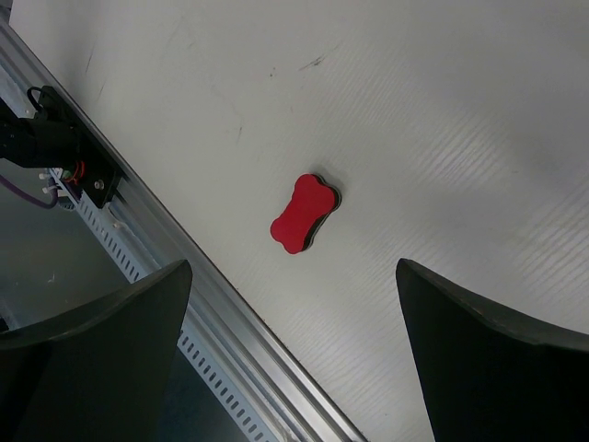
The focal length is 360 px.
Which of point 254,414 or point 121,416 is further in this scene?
point 254,414

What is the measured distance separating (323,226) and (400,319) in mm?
104

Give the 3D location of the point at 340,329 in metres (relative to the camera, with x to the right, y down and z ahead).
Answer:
(0.042, 0.096, 0.333)

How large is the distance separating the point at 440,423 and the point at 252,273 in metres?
0.285

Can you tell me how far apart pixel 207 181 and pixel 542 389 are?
364mm

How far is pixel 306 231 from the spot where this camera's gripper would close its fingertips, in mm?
170

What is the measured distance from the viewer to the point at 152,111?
41.9 cm

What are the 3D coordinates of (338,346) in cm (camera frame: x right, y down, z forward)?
(4.0, 11.3, 33.7)

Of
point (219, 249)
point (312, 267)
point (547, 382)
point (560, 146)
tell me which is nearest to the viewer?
point (547, 382)

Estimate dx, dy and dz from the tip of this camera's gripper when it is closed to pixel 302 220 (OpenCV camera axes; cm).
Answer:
(0.7, -2.2, 16.9)

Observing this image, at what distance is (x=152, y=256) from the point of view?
1.484 feet

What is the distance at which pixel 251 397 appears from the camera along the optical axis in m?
0.401

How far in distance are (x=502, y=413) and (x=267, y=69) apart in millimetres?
324

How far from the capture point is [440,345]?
0.348 feet

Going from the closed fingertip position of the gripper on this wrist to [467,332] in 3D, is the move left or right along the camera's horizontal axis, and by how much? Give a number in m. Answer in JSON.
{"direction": "right", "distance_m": 0.044}

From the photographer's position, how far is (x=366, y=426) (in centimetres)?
33.4

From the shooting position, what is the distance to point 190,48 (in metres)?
0.375

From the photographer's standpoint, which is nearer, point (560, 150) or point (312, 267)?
point (560, 150)

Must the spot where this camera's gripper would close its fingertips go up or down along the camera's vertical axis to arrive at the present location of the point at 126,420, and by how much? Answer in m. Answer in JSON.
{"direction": "down", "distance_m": 0.034}

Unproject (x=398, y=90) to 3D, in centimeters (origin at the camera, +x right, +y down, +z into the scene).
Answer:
(7.9, -10.5, 27.7)

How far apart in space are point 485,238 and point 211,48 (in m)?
0.310

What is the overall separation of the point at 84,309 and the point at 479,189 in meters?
0.256

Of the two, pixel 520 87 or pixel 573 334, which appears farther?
pixel 520 87

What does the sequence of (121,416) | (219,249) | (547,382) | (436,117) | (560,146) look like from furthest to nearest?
(219,249) > (436,117) > (560,146) > (121,416) > (547,382)

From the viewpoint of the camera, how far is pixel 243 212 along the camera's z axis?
14.58 inches

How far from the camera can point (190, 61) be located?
0.378 metres

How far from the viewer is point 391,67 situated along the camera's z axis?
0.907ft
